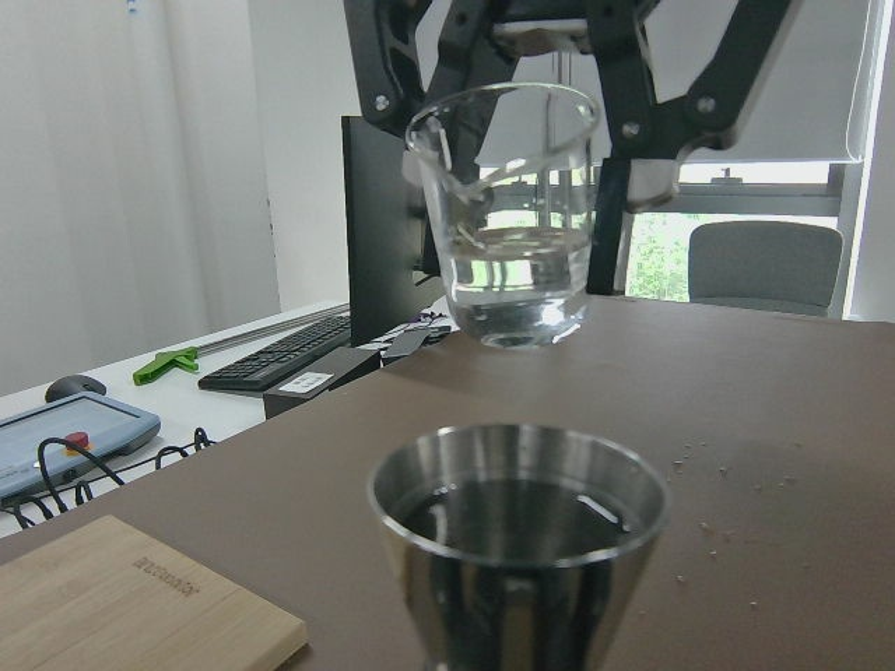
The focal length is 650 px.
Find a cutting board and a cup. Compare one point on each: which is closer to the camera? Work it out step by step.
Cutting board: pixel (101, 600), depth ≈ 44.3 cm
Cup: pixel (501, 150), depth ≈ 19.0 cm
Depths: 19.0 < 44.3
Closer to the camera: cup
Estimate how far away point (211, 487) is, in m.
0.623
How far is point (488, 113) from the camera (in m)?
0.190
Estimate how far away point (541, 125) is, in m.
0.184
